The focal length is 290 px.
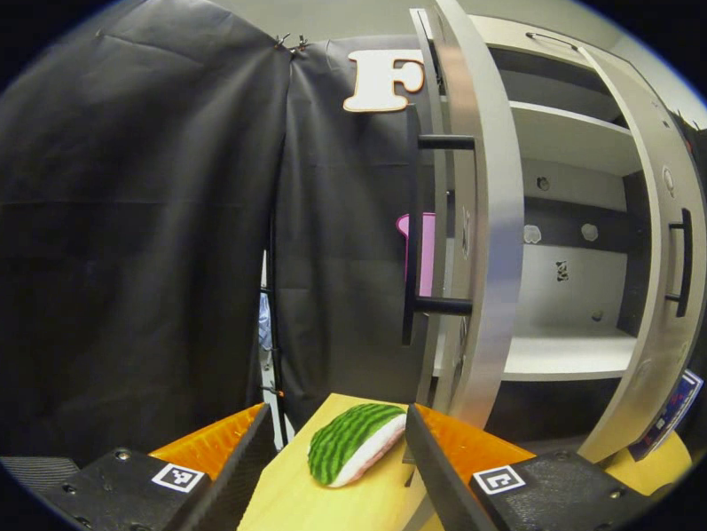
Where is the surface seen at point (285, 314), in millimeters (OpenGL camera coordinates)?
(-185, -150, -739)

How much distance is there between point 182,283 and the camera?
451mm

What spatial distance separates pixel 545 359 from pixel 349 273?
52.4 centimetres

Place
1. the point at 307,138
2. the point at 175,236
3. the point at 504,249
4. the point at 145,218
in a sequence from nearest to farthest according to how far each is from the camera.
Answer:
the point at 504,249
the point at 145,218
the point at 175,236
the point at 307,138

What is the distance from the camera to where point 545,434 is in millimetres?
341

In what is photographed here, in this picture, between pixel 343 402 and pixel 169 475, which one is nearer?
pixel 169 475

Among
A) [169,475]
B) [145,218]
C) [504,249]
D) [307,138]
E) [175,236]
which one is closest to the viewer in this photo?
[169,475]

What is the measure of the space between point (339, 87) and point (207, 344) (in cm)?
86.1

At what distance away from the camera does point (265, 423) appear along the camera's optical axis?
0.369 ft

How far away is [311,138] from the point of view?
0.730 m

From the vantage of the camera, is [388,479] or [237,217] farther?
[237,217]

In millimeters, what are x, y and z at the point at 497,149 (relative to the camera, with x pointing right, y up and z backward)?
(58, 54, -96)

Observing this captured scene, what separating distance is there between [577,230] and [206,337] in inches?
33.58

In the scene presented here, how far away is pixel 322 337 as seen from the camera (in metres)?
0.774

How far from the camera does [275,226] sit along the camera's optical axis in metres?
0.726

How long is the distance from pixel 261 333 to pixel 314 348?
0.529 ft

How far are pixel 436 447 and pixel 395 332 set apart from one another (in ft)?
2.109

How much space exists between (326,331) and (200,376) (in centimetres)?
37.9

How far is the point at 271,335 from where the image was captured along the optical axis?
75.7 centimetres

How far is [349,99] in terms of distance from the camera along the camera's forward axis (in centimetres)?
67.5

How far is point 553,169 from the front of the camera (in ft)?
1.636

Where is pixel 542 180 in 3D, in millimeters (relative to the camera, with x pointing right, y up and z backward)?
(426, 226, -512)

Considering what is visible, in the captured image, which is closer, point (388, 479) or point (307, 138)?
point (388, 479)
